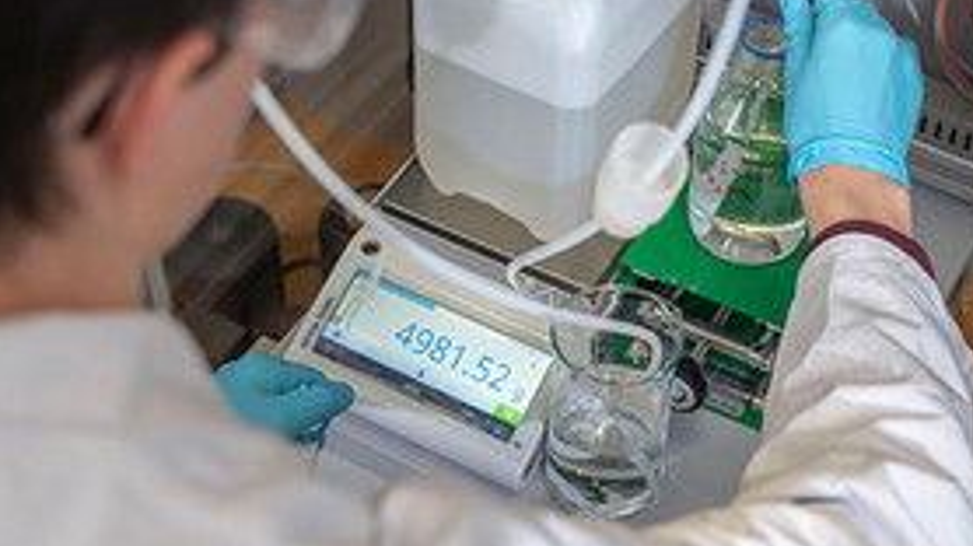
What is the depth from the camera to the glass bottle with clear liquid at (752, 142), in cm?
160.5
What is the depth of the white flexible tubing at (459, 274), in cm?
123.9
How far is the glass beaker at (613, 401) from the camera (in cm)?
145.9
